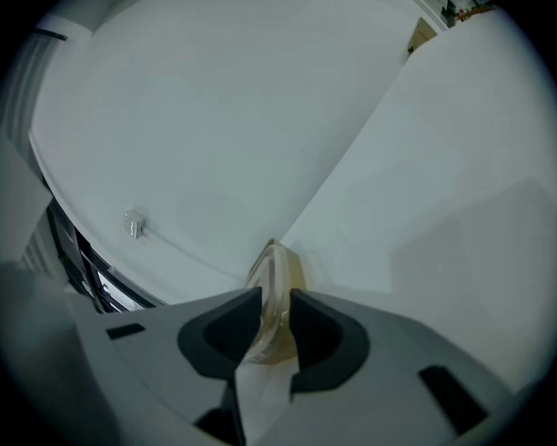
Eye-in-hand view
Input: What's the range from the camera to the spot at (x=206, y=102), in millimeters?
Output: roughly 277mm
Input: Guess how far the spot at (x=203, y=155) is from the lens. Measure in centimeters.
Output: roughly 33.6cm
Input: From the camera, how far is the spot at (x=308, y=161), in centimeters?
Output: roughly 37.0cm
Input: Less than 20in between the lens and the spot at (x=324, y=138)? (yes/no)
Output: yes
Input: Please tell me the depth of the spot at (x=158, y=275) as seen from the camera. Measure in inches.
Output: roughly 19.8in
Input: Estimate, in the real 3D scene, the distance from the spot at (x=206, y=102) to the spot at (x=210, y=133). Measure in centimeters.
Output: roughly 9.5cm
